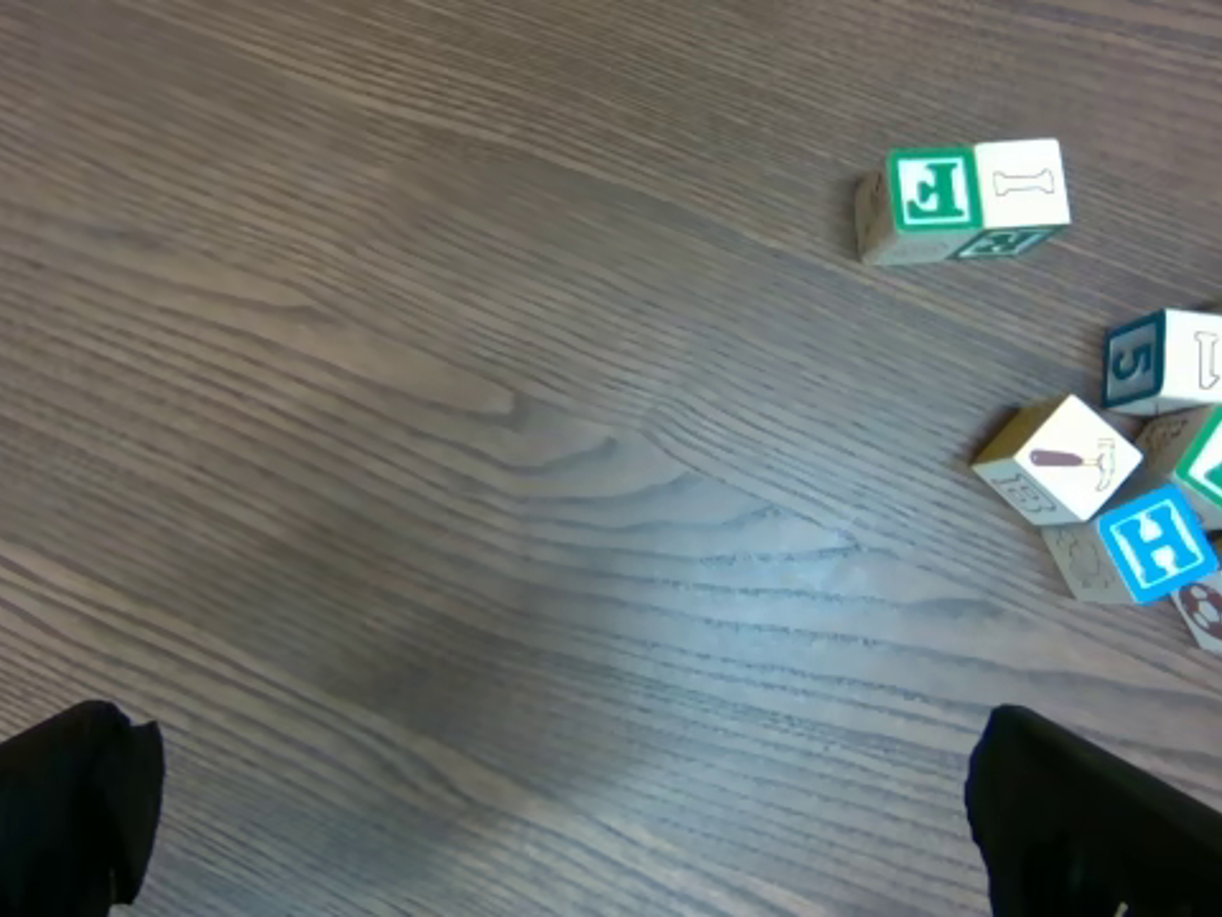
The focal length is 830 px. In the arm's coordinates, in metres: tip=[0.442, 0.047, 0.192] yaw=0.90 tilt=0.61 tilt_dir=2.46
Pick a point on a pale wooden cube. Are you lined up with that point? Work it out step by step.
Pale wooden cube: pixel (1057, 459)
Going straight down, the gripper lands at: (525, 646)
Error right in the picture ≈ 0.172 m
Error up in the picture ≈ 0.062 m
Picture right, in the arm's axes = (cos(yaw), sin(yaw)) = (cos(0.90), sin(0.90)) = (0.622, 0.783)
Picture up, in the arm's axes = (-sin(yaw), cos(yaw)) = (-0.783, 0.622)
Move = error right × picture right + error up × picture up = 0.172 × (0.622, 0.783) + 0.062 × (-0.783, 0.622) = (0.058, 0.173) m
Goal = tip + move = (0.442, 0.047) + (0.058, 0.173) = (0.500, 0.220) m
Length of the move = √(0.058² + 0.173²) = 0.182 m
Lined up (within 0.02 m)? 0.182 ≥ 0.02, so no
